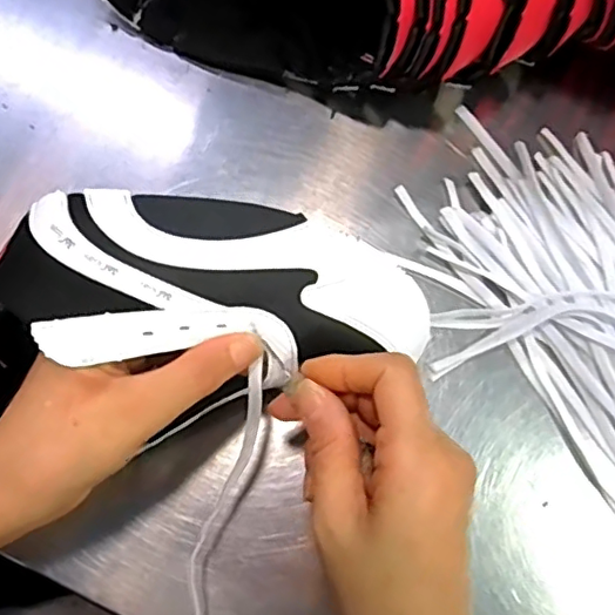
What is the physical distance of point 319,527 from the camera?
0.245 meters

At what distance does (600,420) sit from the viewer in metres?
0.375

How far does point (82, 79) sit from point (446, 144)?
0.234m

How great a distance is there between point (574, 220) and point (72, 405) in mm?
300

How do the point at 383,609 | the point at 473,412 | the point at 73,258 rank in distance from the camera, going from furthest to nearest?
the point at 473,412, the point at 73,258, the point at 383,609

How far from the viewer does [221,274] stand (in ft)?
0.894

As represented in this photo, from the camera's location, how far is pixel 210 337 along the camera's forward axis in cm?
27.3

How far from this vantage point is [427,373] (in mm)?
378

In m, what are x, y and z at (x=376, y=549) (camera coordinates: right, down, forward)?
(0.024, 0.086, 0.231)

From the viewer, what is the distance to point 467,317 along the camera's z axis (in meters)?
0.378

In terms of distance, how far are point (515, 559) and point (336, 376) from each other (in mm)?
182

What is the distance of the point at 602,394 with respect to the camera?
369 mm

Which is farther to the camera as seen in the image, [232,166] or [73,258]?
[232,166]

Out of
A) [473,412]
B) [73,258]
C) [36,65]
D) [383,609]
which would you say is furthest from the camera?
[36,65]

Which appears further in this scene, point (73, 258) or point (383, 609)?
point (73, 258)

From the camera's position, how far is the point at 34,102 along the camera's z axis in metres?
0.414

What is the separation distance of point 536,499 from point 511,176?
188 mm

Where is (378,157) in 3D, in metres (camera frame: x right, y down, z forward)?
(0.044, -0.093, 0.414)

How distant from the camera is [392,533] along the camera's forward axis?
0.229 metres

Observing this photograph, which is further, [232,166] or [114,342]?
[232,166]

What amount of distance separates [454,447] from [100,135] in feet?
0.958

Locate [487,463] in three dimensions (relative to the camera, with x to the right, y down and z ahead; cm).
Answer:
(10.1, 8.8, 37.1)

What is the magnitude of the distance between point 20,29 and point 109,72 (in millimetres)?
66
